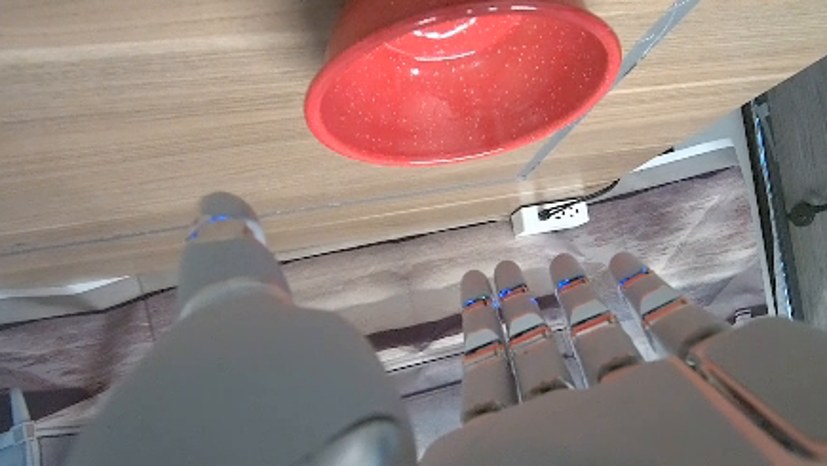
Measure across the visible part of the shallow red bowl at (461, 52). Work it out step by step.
Real size ≈ 11.8 cm
Edge pixels: (312, 79), (596, 16)
Size in the image = √((596 − 312)² + (79 − 16)²) = 291 px
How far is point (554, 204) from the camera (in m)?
0.84
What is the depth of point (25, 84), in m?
0.23
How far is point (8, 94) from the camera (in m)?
0.23
